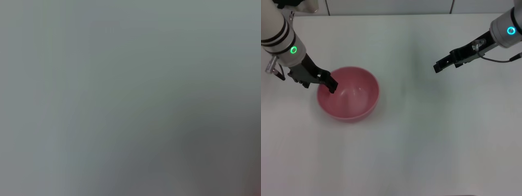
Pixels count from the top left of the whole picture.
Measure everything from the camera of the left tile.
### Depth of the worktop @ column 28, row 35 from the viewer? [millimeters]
roughly 268 millimeters

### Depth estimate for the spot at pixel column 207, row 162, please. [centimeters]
roughly 26.5 centimeters

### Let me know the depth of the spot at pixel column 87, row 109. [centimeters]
roughly 26.4 centimeters

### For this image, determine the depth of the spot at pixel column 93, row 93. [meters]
roughly 0.267 meters

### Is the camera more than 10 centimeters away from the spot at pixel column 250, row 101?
yes

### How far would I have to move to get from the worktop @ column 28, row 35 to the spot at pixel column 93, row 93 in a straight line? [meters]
roughly 0.040 meters

